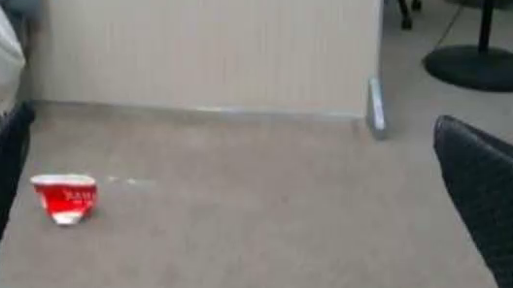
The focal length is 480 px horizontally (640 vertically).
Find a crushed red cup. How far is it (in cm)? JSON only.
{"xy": [66, 195], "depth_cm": 109.9}
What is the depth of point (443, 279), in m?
0.897
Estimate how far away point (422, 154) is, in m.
1.312
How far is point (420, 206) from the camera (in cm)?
110.6
